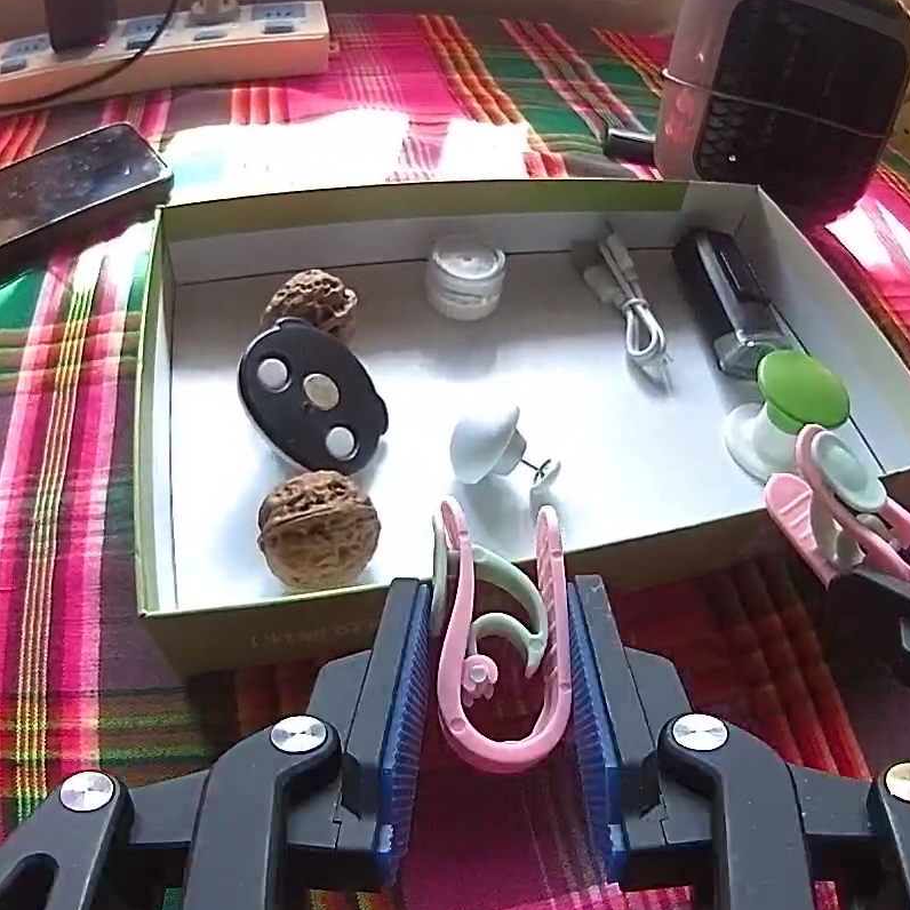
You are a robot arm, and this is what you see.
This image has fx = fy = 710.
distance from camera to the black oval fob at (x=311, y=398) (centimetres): 17.6
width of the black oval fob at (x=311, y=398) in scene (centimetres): 4.5
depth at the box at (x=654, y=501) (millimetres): 205
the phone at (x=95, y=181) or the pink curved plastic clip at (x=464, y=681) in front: pink curved plastic clip
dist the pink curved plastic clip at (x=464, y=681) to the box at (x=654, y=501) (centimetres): 11.6
